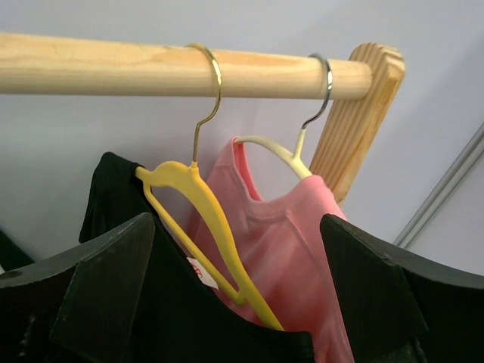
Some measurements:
Would you disagree or agree that, from the camera's view, the wooden rail at pixel (x=150, y=68) is not on the gripper's left? Format: JSON Answer: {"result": "disagree"}
To push the wooden rail at pixel (x=150, y=68) off the nearer of the photo's left and right edges, which side of it do I poke, left or right? Format: JSON Answer: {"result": "right"}
